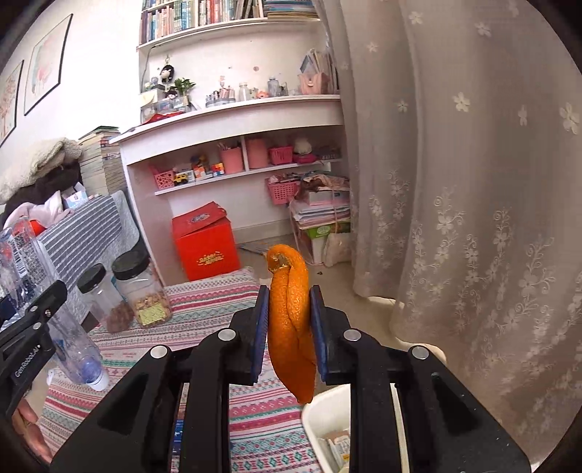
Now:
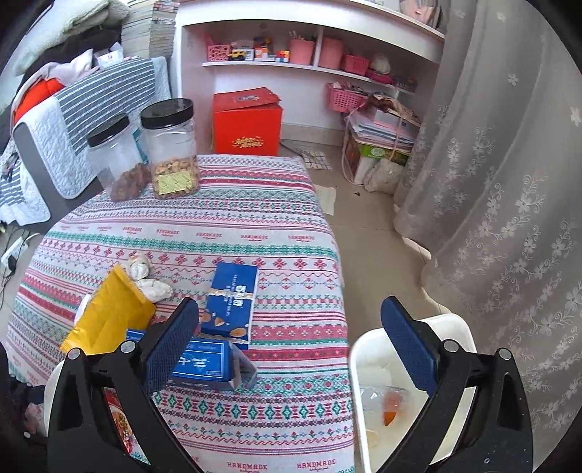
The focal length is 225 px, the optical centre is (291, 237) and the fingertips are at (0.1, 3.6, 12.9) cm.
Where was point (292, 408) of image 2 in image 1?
[263, 460]
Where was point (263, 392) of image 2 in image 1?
[240, 452]
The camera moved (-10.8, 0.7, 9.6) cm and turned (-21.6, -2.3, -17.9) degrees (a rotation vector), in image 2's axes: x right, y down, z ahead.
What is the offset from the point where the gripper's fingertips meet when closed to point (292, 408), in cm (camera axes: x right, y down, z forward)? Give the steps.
In image 1: (263, 460)
Lens distortion: too large to triangulate
Depth ≈ 18.9 cm
Right of the camera ≈ 0.1 cm
Down from the camera ≈ 18.1 cm
From the fingertips = (right, down, depth) - fingertips = (0.1, 18.1, 18.9) - (0.1, 3.6, 12.9) = (0.0, 14.5, 6.0) cm
Between the fingers? no
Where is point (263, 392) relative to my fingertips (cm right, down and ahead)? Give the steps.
In image 1: (240, 452)
Lens distortion: too large to triangulate
Depth ≈ 19.8 cm
Right of the camera ≈ -3.0 cm
Down from the camera ≈ 16.6 cm
From the fingertips = (right, down, depth) - fingertips = (-3.0, 16.6, 19.8) - (0.1, 3.6, 12.9) = (-3.1, 13.0, 6.9) cm
Between the fingers? no
